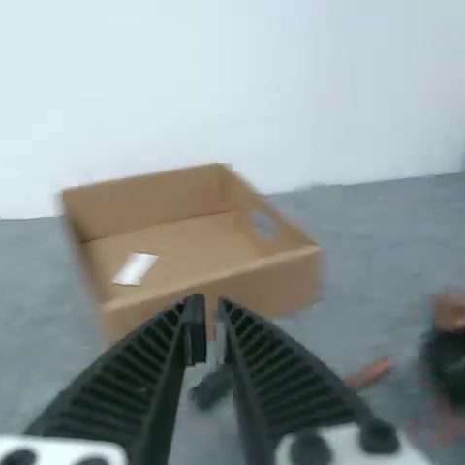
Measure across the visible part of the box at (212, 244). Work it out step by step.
Real size: about 22.0 cm
Edges: (82, 266), (303, 230)
Size in pixels = sqrt((303 - 82)^2 + (266 - 230)^2) = 224 px
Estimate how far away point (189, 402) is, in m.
0.32
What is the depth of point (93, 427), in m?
0.08
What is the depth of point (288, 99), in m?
0.54
